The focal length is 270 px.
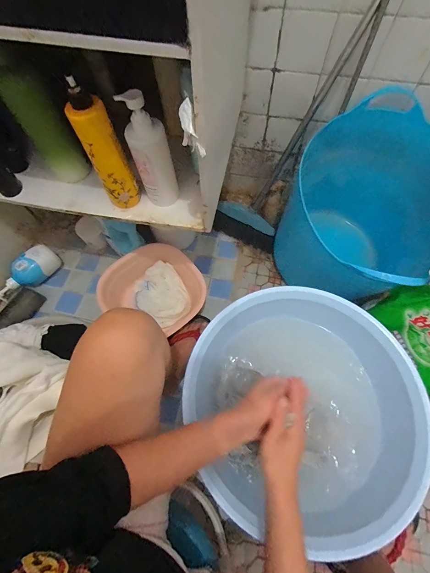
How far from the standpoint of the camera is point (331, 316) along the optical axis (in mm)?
536

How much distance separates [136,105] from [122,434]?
465 millimetres

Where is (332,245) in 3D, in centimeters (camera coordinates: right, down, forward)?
(38.1, -13.5, 86.4)

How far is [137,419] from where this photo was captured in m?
0.342

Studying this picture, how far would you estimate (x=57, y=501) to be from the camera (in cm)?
47.6

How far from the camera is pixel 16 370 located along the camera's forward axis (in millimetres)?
483

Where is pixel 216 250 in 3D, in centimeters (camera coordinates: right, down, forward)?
(0.4, -12.7, 95.3)

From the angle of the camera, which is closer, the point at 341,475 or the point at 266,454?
the point at 266,454

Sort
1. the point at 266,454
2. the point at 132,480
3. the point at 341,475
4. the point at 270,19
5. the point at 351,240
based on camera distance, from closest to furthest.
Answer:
the point at 132,480 < the point at 266,454 < the point at 341,475 < the point at 270,19 < the point at 351,240

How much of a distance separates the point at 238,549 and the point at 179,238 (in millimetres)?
853

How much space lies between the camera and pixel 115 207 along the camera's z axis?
1.837 ft

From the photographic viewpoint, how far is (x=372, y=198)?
0.780 meters

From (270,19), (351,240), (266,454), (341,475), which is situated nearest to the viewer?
(266,454)

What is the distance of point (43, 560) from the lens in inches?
8.14

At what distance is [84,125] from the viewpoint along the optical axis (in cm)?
40.2

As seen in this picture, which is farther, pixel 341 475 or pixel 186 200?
pixel 186 200

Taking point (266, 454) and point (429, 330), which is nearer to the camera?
point (266, 454)

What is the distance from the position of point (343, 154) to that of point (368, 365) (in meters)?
0.600

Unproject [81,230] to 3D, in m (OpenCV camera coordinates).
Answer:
(-0.433, -0.180, 0.861)

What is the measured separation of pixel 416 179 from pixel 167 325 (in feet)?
2.588

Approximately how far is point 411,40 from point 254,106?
357mm

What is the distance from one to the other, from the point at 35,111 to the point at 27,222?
0.457 metres

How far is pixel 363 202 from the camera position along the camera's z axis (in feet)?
2.613
